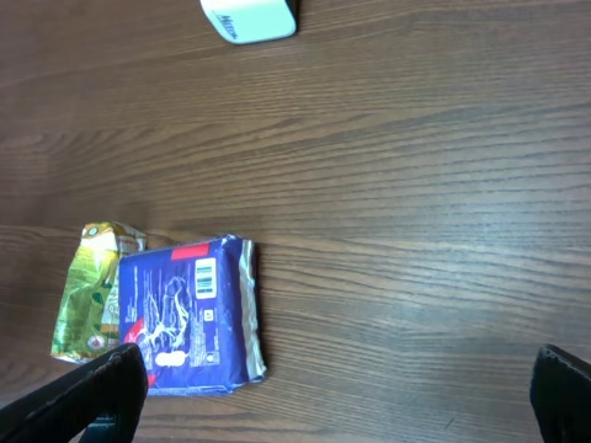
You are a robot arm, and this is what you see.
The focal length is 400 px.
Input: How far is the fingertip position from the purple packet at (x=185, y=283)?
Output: ~27.9 centimeters
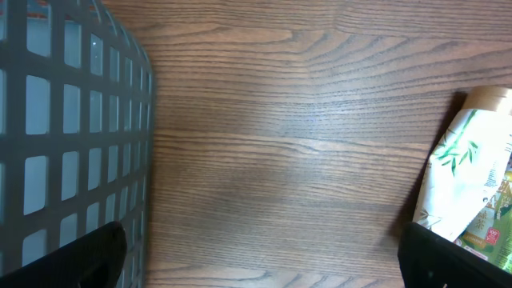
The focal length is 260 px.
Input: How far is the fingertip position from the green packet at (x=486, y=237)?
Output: ~30.2 centimeters
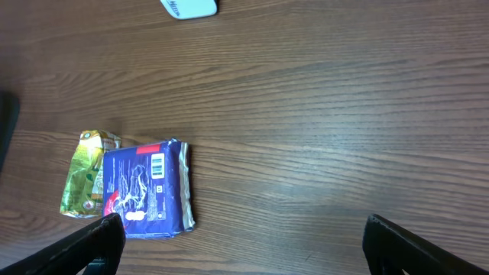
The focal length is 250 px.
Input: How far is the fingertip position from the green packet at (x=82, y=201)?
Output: ~38.6 centimeters
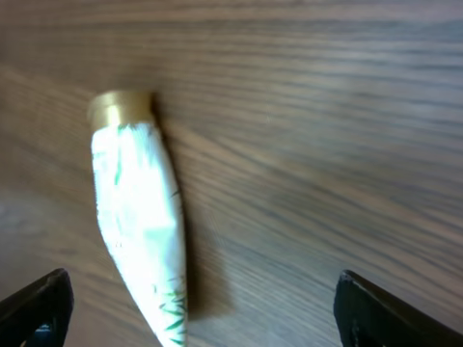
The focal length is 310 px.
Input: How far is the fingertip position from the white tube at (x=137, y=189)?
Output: ~13.4 centimeters
